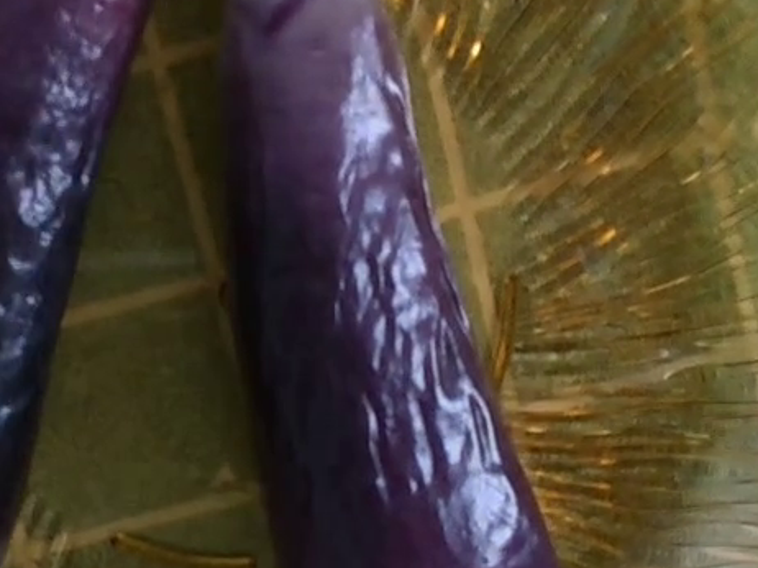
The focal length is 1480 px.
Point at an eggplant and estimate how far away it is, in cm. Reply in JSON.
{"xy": [414, 554], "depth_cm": 23.5}
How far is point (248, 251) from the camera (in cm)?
24.0
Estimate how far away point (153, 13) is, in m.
0.260
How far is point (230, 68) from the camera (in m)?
0.240
